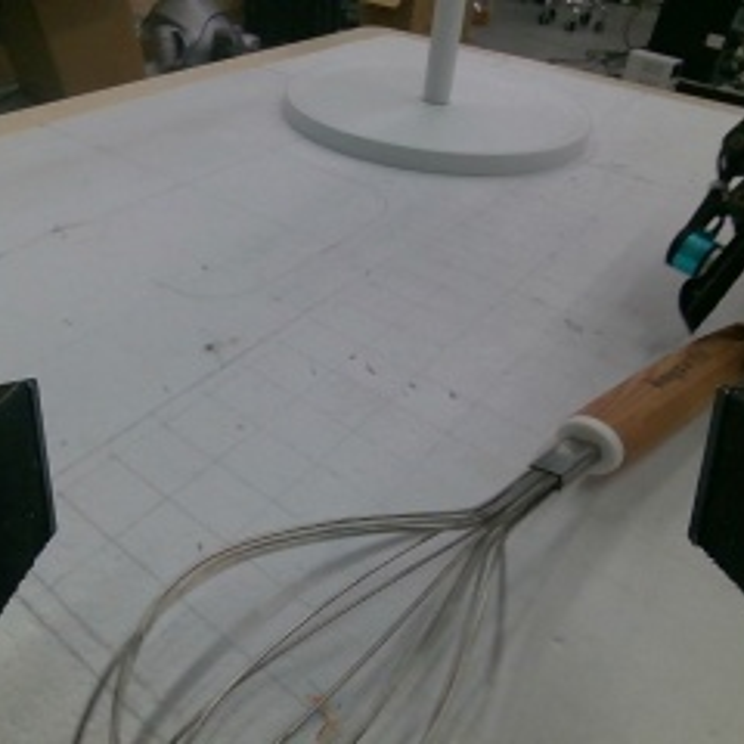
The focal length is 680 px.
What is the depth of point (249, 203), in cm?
34.7
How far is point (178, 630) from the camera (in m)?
0.161
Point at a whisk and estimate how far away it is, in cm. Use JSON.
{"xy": [441, 547], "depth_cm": 18.5}
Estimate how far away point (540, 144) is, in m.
0.407
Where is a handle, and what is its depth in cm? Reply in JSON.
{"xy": [643, 410], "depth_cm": 20.2}
